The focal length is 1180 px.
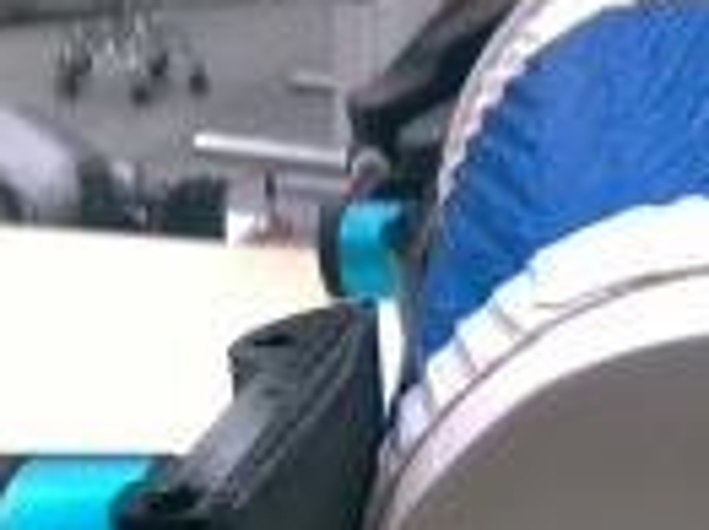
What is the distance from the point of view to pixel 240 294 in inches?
21.31

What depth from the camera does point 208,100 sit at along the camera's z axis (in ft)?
11.102

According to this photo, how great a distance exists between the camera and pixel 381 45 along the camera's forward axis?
2874 mm

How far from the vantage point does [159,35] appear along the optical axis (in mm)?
3744

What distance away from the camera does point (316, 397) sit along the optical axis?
8.9cm

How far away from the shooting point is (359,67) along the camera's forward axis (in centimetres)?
277.5

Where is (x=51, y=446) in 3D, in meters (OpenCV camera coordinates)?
(-0.096, 0.061, 0.413)

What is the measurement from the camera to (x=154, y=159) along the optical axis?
112.02 inches

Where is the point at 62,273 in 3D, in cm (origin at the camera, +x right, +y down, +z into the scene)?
(-12.4, 0.5, 56.4)

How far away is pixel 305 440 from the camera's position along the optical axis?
0.084 meters

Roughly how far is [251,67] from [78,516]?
12.318 feet

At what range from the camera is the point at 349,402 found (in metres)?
0.093

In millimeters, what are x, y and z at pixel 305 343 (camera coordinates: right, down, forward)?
(-3, 6, 98)
